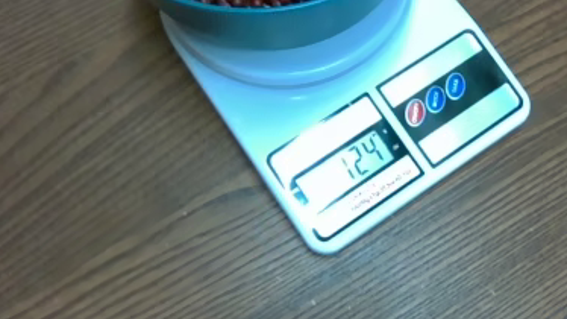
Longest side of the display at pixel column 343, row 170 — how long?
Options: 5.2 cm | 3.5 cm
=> 5.2 cm
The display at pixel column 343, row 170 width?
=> 2.0 cm
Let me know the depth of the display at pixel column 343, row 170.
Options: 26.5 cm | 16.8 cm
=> 26.5 cm
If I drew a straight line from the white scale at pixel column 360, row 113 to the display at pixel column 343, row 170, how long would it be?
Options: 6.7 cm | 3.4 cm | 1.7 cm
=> 3.4 cm
